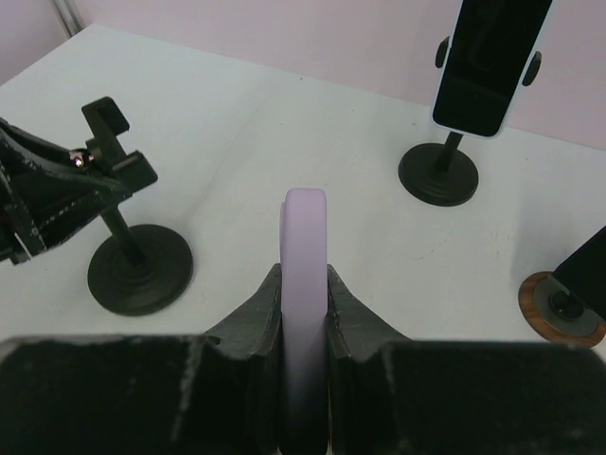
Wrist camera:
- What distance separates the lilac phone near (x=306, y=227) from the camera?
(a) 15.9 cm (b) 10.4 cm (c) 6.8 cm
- b
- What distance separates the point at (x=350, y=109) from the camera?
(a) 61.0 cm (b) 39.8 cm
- a
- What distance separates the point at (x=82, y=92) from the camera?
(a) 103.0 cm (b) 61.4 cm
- b
